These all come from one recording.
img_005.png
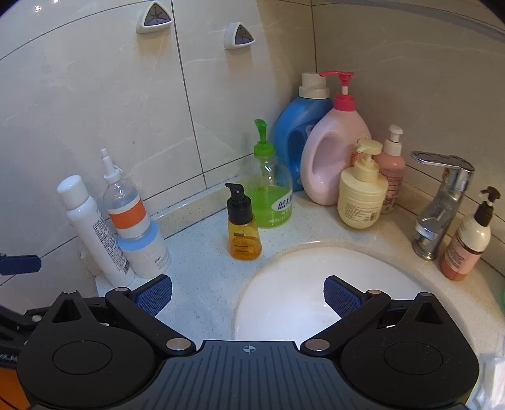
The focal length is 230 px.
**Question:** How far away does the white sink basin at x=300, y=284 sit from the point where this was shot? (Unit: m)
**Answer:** 0.340m

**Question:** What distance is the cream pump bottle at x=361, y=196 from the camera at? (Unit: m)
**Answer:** 0.308m

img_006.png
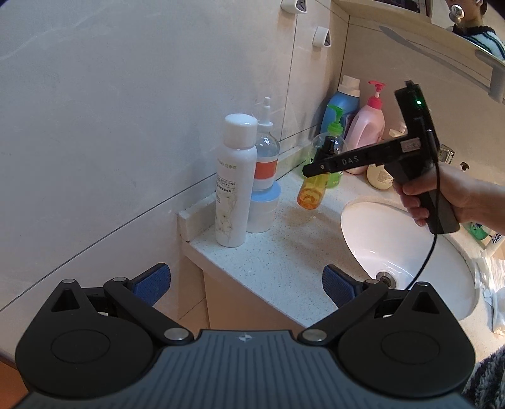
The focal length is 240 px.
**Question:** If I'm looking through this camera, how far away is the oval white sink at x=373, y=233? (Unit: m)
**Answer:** 0.503m

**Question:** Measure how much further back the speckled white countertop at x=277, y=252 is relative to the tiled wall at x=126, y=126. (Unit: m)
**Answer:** 0.142m

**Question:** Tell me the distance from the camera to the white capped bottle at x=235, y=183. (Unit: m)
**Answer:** 0.255m

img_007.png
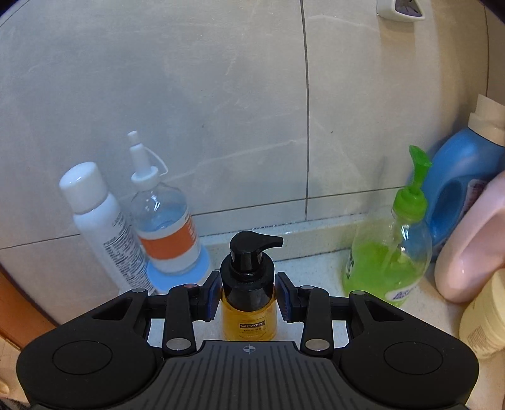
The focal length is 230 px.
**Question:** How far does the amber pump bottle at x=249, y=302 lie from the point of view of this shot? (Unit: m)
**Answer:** 0.115m

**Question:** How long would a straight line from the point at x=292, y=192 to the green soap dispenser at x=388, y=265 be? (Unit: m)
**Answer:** 0.122m

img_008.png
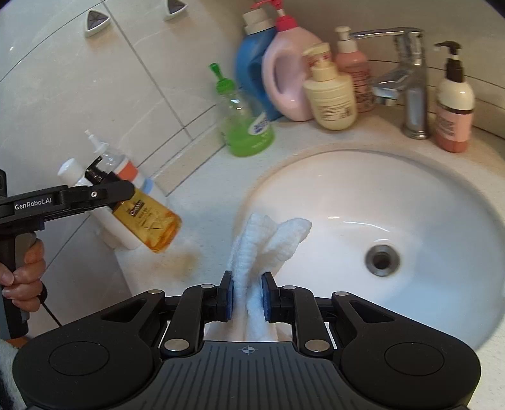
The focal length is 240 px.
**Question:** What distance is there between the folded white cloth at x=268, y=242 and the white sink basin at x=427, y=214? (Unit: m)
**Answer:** 0.304m

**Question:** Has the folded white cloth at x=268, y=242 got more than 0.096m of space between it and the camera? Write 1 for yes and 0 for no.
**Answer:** 1

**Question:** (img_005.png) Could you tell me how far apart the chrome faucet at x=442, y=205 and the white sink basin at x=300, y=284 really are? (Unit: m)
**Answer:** 0.231m

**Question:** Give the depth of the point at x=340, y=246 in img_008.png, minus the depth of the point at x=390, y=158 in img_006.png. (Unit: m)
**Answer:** 0.172m

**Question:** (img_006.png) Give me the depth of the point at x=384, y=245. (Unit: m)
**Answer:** 0.508m

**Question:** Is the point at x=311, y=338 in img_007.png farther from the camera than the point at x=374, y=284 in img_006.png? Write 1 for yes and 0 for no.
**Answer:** 0

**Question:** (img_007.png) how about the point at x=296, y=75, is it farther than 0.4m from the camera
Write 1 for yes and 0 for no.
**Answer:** 0

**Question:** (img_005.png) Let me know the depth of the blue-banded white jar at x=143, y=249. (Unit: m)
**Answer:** 0.289m

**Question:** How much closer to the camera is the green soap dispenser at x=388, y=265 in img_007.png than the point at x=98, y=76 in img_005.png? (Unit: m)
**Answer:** 0.033m

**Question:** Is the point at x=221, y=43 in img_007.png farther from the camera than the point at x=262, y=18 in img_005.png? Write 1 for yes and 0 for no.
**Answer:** 0

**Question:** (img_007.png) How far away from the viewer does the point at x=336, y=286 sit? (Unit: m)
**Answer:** 0.250m

